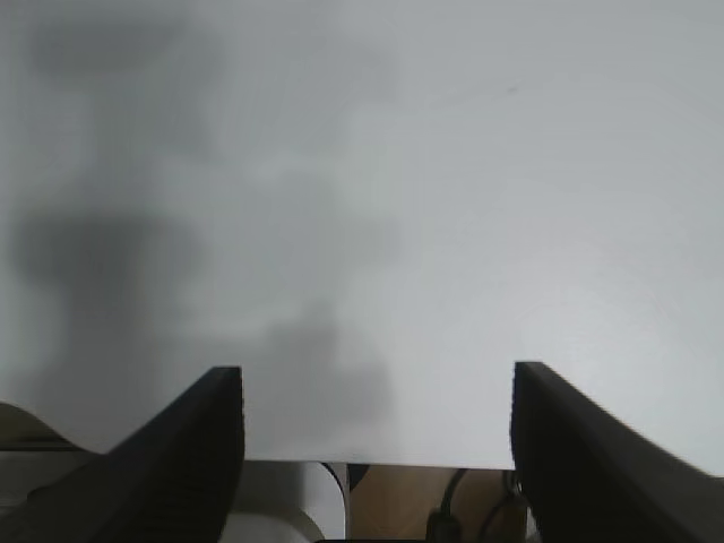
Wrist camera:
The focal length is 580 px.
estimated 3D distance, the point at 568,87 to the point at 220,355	218 mm.
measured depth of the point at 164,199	279 mm.
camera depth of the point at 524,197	283 mm.
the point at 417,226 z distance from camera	281 mm.
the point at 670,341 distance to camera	281 mm.
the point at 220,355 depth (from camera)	274 mm.
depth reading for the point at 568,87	286 mm.
